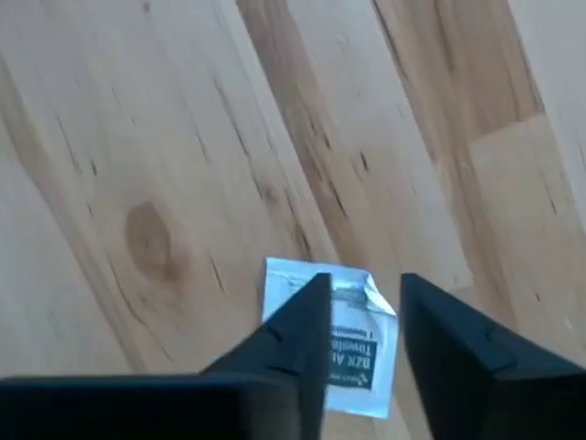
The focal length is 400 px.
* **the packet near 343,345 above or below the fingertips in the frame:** below
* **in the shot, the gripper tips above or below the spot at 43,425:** above
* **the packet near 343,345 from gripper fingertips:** 4.8 centimeters
